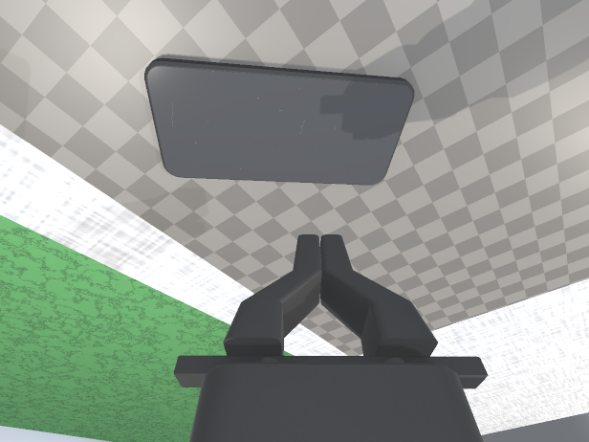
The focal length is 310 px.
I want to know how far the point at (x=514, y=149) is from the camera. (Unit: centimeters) Around 21.3 cm.
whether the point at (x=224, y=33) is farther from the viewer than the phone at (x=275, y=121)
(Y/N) N.
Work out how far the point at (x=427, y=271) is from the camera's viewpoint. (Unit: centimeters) Close to 30.5 cm.
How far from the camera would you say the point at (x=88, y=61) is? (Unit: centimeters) Maybe 15.7 cm.
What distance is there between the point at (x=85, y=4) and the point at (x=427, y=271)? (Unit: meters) Approximately 0.319 m.
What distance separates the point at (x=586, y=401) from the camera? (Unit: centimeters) I'd estimate 68.4 cm.
